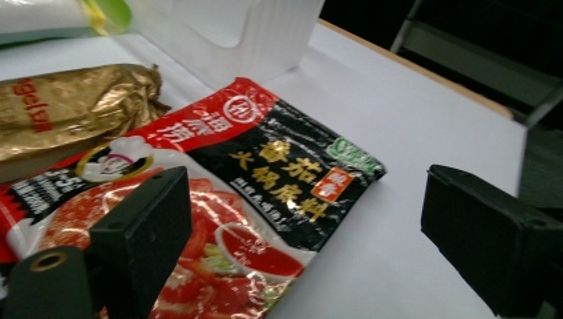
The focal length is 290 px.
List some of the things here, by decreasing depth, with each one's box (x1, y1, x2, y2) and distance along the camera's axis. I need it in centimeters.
1. white plastic bin: [127, 0, 324, 89], 26.0 cm
2. red hotpot seasoning packet: [0, 78, 385, 319], 19.3 cm
3. gold foil snack package: [0, 64, 170, 182], 18.0 cm

